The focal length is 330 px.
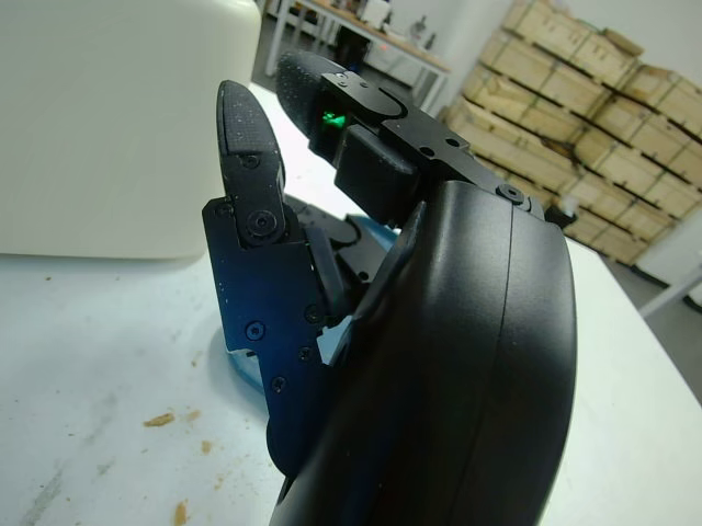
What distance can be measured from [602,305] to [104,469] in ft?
1.939

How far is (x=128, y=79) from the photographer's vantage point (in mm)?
142

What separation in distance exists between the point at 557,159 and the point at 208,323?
3.043 metres

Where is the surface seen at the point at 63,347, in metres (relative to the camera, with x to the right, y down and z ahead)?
(-0.139, 0.044, 0.163)

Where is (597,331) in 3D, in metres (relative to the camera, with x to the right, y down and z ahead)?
(0.322, 0.091, 0.414)

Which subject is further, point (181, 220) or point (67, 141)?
point (181, 220)

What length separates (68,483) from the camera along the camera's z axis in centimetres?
12.9

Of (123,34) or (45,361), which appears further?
(45,361)

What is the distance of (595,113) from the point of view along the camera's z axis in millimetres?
2511

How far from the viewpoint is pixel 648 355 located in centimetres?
42.6

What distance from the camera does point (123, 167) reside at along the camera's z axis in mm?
167

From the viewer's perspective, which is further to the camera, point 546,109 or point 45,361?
point 546,109

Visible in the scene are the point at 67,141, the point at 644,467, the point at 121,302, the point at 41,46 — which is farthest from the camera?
the point at 644,467

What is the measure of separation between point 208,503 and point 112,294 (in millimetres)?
126

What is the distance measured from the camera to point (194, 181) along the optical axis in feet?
0.617

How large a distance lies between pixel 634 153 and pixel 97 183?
3.268 metres

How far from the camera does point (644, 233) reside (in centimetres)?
265.8

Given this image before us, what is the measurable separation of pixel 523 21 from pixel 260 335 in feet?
10.031

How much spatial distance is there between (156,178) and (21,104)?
0.059 meters

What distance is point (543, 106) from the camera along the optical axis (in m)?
2.510

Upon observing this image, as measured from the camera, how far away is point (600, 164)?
8.124ft

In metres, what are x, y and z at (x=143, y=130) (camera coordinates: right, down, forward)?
(-0.096, -0.062, 0.159)

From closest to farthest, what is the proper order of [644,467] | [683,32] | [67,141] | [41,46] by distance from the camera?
[41,46] < [67,141] < [644,467] < [683,32]
